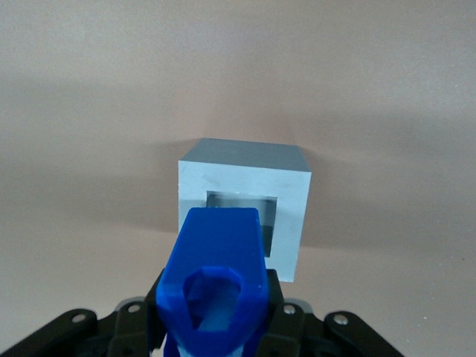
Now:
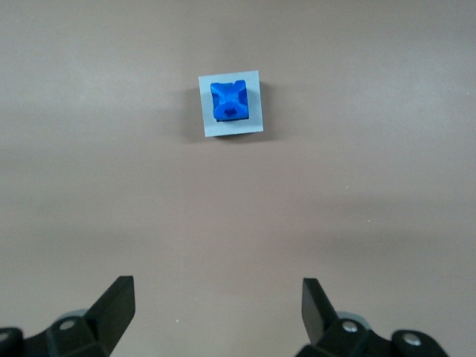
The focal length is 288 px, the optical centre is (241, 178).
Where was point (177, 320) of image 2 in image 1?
out of view
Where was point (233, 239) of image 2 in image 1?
out of view
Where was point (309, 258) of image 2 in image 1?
out of view
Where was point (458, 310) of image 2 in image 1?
out of view
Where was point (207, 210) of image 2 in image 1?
hidden
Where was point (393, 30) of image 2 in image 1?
out of view
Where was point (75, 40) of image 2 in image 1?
out of view
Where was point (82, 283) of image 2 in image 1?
out of view
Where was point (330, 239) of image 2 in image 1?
out of view
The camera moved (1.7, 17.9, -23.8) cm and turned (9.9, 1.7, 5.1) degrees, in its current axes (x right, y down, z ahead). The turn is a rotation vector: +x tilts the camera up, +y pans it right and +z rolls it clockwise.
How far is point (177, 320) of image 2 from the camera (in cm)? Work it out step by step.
Match in image 1: out of view, so can't triangulate
Depth by eye ≈ 58.4 cm
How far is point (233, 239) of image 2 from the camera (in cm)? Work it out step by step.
Match in image 1: out of view, so can't triangulate
Depth by eye ≈ 55.4 cm
